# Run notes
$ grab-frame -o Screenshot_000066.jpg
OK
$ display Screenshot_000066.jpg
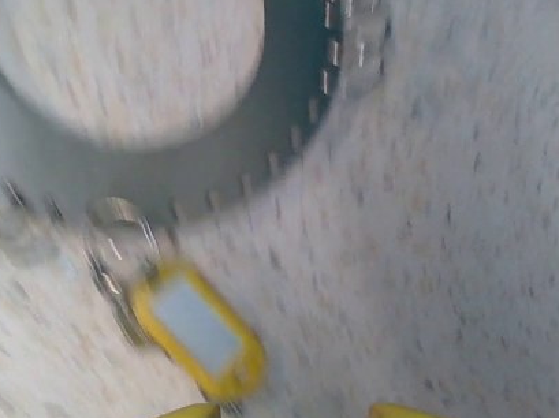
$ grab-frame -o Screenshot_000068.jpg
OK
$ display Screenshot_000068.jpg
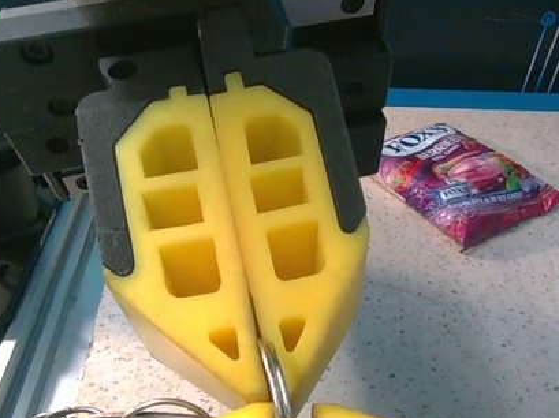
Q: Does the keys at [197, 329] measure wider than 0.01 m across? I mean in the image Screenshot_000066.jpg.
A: Yes.
